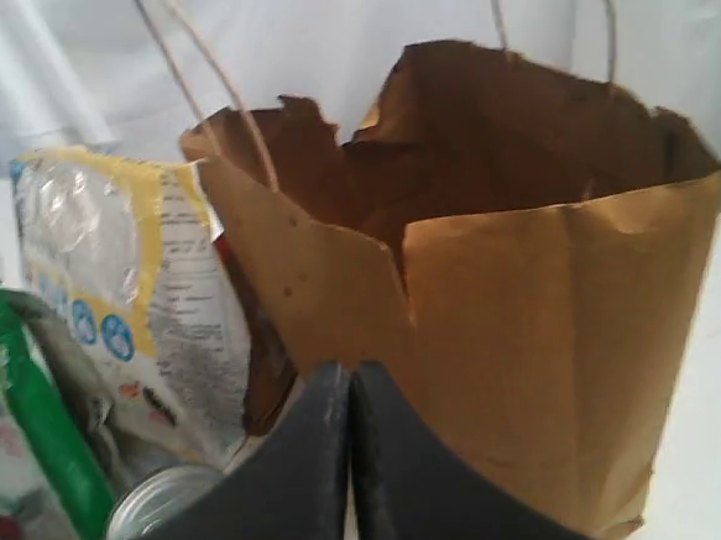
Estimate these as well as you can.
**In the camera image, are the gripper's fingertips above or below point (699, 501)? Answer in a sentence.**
The gripper's fingertips appear above point (699, 501) in the camera image.

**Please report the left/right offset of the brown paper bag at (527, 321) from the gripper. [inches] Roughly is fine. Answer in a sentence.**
In the left-right direction, the brown paper bag at (527, 321) is displaced from the claw by 3 inches to the right.

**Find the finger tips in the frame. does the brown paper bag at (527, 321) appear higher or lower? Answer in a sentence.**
The brown paper bag at (527, 321) is higher in the frame.

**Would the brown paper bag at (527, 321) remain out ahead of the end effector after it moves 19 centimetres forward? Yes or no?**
No

